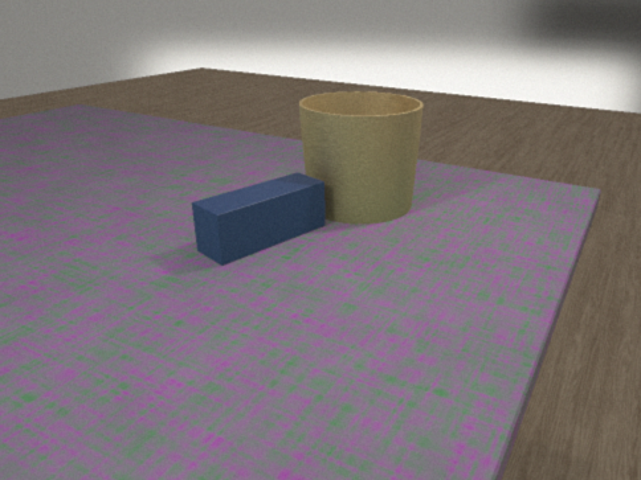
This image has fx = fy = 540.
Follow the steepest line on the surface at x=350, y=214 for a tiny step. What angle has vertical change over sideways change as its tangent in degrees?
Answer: 86 deg
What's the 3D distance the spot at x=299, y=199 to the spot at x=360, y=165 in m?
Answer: 0.081 meters
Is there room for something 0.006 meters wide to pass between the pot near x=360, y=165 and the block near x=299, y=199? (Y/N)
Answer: Y
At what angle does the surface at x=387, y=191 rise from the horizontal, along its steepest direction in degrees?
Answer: 86 deg
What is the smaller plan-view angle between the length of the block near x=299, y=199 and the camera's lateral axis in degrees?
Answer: 42 deg
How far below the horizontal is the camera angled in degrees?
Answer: 26 deg
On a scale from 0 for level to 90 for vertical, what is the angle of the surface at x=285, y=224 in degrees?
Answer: 90 deg
